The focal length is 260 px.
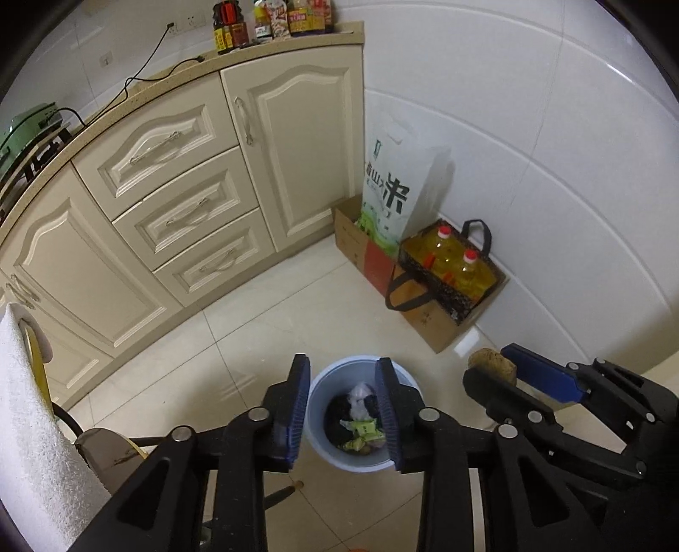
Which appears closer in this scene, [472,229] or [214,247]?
[472,229]

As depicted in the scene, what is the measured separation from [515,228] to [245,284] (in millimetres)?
909

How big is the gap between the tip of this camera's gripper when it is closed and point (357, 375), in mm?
499

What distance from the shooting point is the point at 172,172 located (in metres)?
0.51

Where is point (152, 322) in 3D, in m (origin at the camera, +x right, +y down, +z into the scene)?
(-0.653, 0.102, 0.778)

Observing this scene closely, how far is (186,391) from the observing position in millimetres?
754

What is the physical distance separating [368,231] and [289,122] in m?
0.41

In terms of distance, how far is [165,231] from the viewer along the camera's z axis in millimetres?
611

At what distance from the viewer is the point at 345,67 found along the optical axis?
20.96 inches

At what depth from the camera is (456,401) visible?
69.5 cm

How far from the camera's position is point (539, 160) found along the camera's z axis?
1.134 ft

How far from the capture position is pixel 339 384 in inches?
23.79

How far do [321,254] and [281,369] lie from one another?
0.47m

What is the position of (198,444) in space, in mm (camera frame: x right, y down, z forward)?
(-42, 46, 63)

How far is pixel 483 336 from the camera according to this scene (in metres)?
0.79

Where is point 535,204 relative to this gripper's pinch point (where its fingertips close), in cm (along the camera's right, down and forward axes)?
(41.5, -22.0, 28.1)

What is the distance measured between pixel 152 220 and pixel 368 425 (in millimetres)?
766

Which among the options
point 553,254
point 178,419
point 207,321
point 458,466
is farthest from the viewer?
point 207,321

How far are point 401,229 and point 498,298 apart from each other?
34.9cm

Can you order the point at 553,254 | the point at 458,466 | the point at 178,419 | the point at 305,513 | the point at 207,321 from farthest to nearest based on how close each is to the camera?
the point at 207,321 > the point at 178,419 > the point at 305,513 > the point at 553,254 > the point at 458,466

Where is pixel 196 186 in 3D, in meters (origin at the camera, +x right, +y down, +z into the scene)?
(-0.365, -0.280, 0.581)

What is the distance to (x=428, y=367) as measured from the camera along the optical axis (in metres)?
0.77

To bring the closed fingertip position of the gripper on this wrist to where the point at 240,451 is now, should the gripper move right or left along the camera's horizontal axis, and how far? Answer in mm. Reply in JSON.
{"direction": "left", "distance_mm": 26}

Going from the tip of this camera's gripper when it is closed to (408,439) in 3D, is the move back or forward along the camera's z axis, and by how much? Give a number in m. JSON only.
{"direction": "back", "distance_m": 0.061}

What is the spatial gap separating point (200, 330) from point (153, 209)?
1.609 feet

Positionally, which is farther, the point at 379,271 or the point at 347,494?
the point at 379,271

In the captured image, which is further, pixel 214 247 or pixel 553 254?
pixel 214 247
